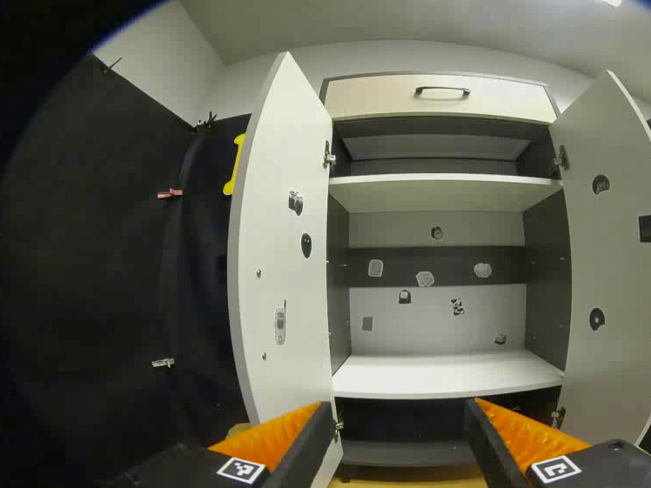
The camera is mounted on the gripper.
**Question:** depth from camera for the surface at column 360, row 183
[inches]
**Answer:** About 21.7 inches.

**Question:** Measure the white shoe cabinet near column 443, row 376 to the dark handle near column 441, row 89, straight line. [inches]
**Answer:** About 27.5 inches.

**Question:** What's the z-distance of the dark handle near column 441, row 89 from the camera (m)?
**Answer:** About 0.476 metres.

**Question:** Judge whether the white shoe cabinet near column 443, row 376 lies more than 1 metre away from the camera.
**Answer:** No.

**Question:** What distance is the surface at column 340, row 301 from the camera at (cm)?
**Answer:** About 66.3 centimetres.

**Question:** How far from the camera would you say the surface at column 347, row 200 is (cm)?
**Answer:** About 67.0 centimetres.

